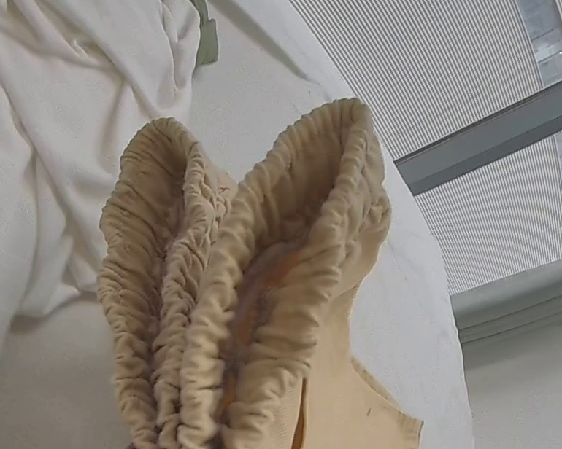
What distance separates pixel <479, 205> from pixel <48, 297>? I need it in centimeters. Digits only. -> 165.7
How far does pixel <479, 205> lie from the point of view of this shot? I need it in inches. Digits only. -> 59.4
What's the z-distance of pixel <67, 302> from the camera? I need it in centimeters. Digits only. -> 13.3
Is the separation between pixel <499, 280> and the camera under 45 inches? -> no
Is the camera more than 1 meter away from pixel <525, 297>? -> yes
